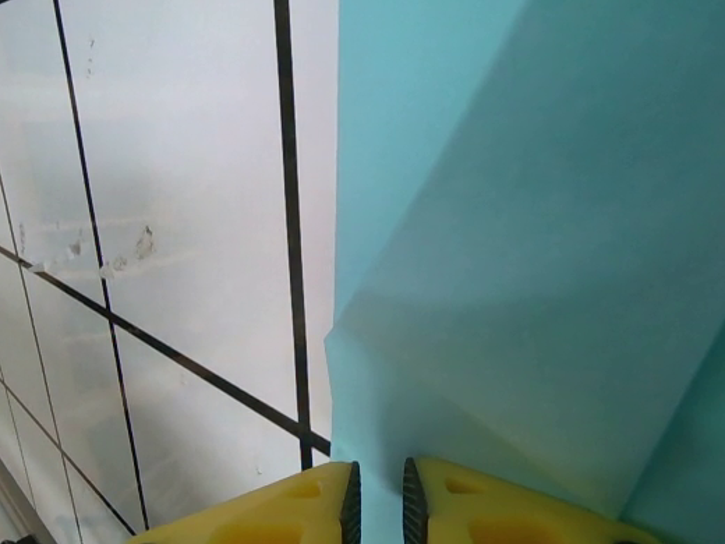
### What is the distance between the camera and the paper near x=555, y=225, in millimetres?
66mm

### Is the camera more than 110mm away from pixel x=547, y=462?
no

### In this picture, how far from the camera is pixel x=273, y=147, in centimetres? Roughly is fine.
10cm

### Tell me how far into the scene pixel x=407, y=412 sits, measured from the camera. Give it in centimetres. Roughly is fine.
9cm

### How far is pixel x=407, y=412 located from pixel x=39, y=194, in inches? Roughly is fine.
7in

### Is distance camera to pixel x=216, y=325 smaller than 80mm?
no

